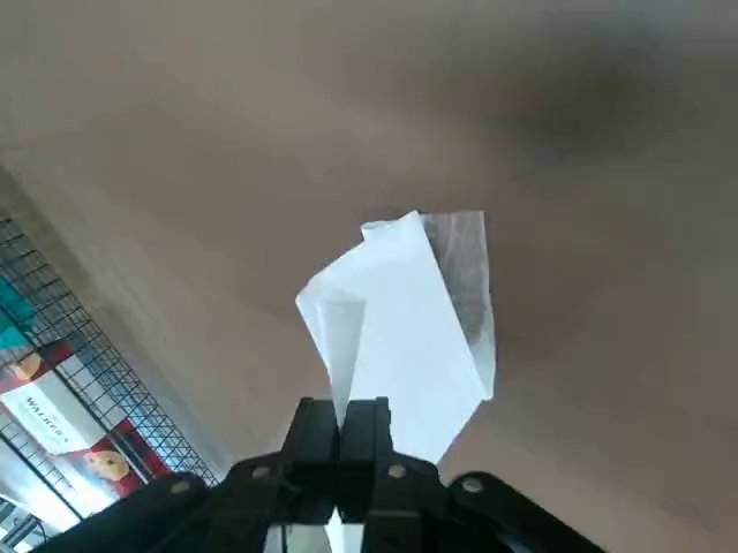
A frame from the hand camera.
Between the spot at pixel (665,294) and the spot at pixel (331,483), the greater distance from the camera belongs to the spot at pixel (665,294).
From where the picture was taken, the spot at pixel (617,430) is about twenty-four centimetres away.
Taking the spot at pixel (451,78) as the reference, the spot at pixel (473,338) is farther away by six centimetres.
In this image, the depth of the spot at pixel (582,83) is roughly seventeen centimetres.
